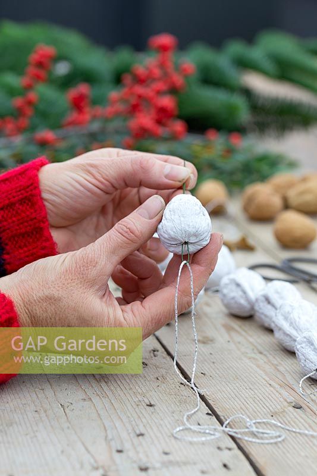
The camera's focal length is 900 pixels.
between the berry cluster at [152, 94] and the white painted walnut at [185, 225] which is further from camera berry cluster
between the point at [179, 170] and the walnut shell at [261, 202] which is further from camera walnut shell at [261, 202]
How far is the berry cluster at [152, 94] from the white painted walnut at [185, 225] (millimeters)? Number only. 436
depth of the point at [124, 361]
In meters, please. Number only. 0.525
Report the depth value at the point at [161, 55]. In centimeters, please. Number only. 98.4
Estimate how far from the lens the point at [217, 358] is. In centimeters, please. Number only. 55.7
